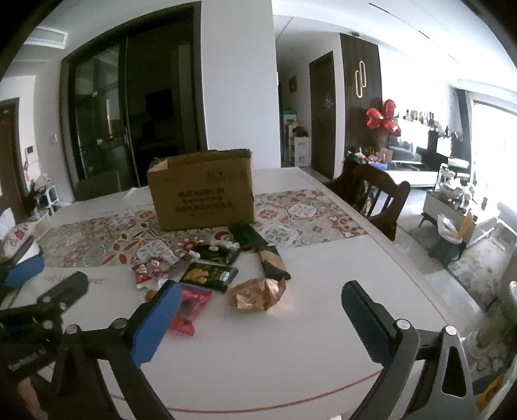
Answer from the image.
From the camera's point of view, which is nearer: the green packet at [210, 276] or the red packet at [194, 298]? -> the red packet
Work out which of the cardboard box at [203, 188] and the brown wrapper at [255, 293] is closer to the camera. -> the brown wrapper
